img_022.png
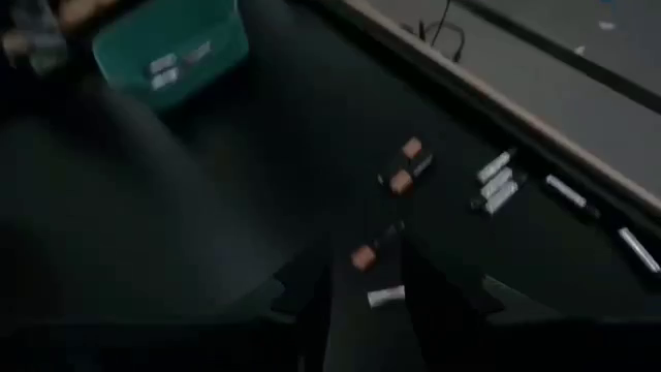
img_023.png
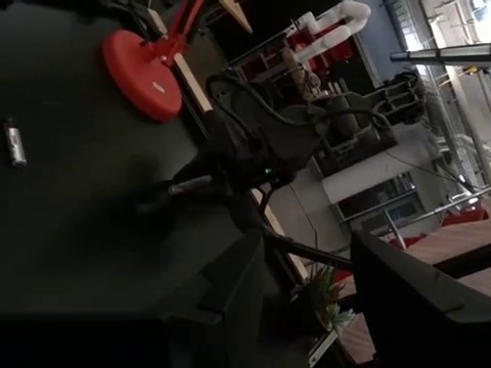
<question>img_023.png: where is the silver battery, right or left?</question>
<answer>left</answer>
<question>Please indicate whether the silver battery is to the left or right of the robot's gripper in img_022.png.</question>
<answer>right</answer>
